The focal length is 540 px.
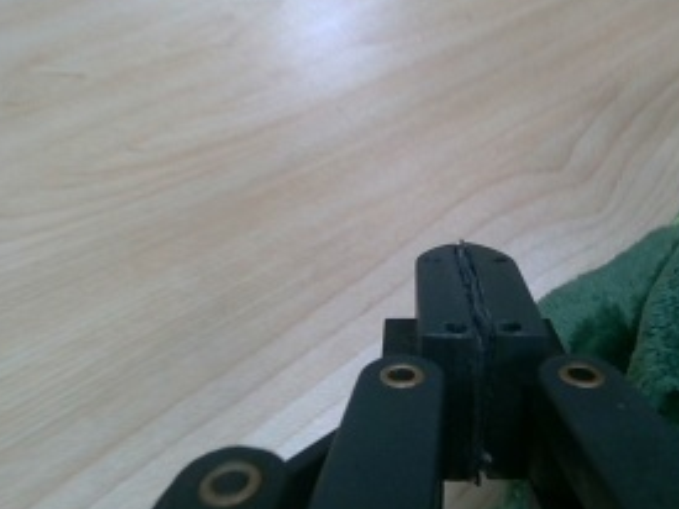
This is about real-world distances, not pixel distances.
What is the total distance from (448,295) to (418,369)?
2.1 centimetres

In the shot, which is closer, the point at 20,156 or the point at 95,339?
the point at 95,339

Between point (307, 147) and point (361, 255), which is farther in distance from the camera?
point (307, 147)

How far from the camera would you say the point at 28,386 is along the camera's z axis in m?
0.174

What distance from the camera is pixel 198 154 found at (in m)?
0.221

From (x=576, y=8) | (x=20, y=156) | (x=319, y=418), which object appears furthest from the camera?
(x=576, y=8)

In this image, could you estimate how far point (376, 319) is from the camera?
183 mm

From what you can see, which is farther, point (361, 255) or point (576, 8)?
point (576, 8)

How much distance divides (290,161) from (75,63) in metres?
0.109

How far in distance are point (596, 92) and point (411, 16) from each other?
0.099 meters

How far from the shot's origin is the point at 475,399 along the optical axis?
0.078 metres

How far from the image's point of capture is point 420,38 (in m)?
0.258

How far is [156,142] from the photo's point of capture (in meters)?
0.224

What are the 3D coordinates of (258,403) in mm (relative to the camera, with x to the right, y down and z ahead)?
(-25, 46, 170)

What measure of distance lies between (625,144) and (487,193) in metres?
0.073

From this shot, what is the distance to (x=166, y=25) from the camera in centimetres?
26.1

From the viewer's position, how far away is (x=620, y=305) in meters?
0.113

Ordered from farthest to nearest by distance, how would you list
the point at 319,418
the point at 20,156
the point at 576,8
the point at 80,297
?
the point at 576,8 → the point at 20,156 → the point at 80,297 → the point at 319,418

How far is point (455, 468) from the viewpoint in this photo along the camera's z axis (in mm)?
80

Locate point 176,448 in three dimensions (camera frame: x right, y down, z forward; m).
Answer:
(-0.048, 0.057, 0.164)

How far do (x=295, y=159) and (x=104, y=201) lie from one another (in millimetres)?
72

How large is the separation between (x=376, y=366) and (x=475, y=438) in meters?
0.020

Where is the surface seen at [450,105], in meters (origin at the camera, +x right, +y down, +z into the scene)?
(0.050, -0.067, 0.236)
